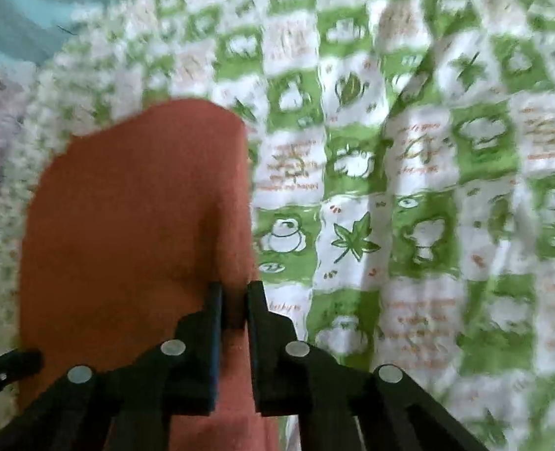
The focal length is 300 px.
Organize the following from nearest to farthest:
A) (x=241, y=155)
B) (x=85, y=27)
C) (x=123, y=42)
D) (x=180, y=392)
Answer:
(x=180, y=392), (x=241, y=155), (x=123, y=42), (x=85, y=27)

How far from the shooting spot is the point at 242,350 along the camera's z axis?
116mm

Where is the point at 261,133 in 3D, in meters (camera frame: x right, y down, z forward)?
(-0.010, -0.061, 0.192)

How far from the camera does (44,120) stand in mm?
319

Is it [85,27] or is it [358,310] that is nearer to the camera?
[358,310]

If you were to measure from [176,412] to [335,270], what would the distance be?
0.110 meters

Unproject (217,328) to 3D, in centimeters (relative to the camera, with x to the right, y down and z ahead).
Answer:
(-1.8, 3.3, 9.1)

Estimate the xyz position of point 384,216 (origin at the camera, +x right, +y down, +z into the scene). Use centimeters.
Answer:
(5.8, -0.4, 15.4)

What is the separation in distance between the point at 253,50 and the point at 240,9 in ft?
0.167

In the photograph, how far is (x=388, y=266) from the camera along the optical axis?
0.145 meters

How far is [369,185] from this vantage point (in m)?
0.164

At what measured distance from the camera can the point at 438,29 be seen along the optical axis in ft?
0.480

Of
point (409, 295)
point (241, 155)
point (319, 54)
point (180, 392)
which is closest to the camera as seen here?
point (180, 392)

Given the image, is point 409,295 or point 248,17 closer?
point 409,295

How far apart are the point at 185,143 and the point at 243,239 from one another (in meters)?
0.072

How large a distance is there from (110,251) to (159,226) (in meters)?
0.040

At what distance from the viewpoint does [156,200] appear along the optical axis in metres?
0.158

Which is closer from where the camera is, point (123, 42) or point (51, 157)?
point (123, 42)

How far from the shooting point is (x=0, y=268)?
0.288 metres

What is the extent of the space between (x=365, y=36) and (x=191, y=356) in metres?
0.207

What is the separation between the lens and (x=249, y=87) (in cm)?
19.7

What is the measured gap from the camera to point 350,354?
138mm

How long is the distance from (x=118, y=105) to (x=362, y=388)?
0.962ft
